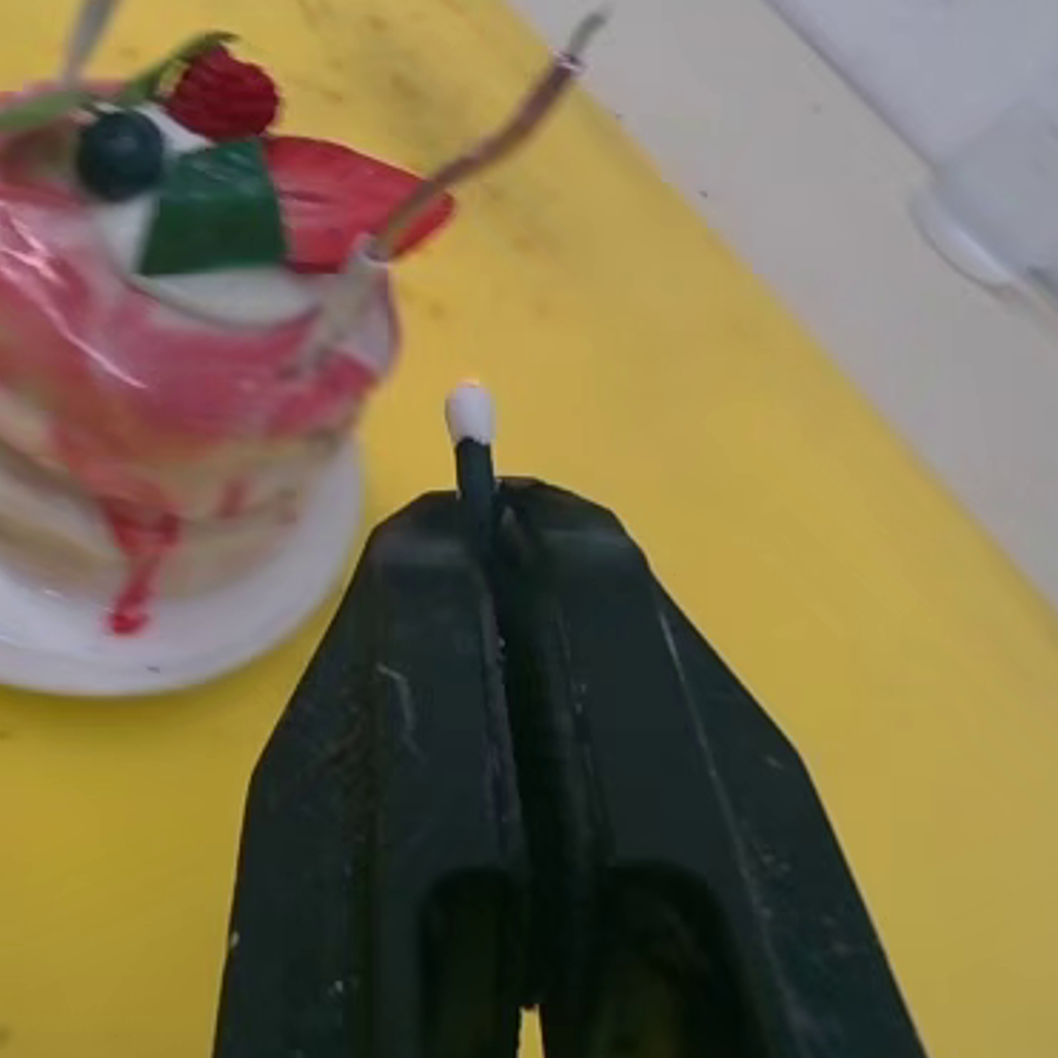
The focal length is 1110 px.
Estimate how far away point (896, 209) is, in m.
0.53
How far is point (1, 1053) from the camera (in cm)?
16.0
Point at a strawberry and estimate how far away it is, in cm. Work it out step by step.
Pixel: (226, 98)
Edge pixels: (183, 74), (270, 124)
Size in pixels = √((270 − 183)² + (124 − 74)²) = 100 px
Physical size ≈ 1.6 cm
Depth = focal length × physical size / size in pixels = 1110 × 1.6 / 100 = 17.8 cm
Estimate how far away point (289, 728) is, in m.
0.07
